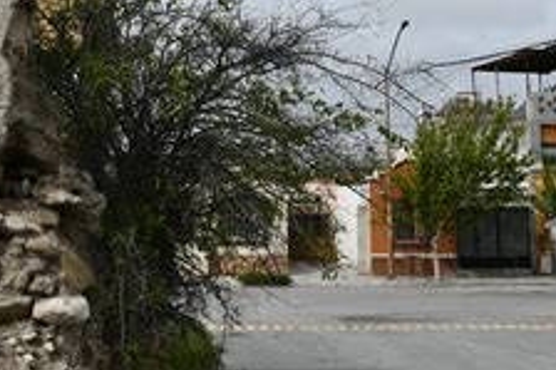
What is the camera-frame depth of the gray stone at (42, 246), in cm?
573.8
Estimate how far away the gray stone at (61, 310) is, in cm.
554.3
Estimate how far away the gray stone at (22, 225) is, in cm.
573.0
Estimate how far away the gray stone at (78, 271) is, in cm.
598.0
